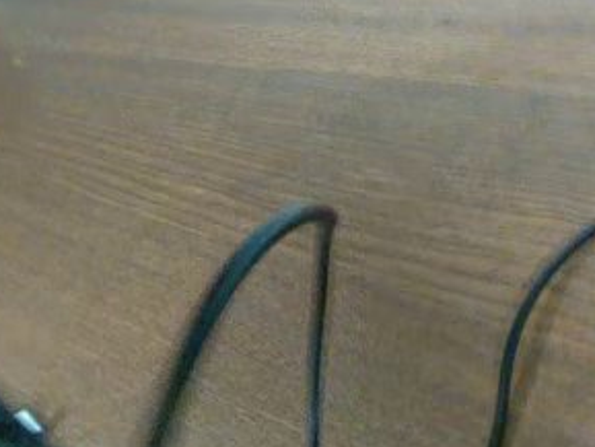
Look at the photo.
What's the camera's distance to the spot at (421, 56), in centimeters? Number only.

32.3

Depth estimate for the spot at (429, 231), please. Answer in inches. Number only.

10.2

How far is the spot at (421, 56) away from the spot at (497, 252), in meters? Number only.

0.122

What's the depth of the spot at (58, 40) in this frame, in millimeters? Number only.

496

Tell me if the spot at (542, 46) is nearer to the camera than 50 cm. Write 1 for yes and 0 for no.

1

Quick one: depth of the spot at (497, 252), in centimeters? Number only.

24.1

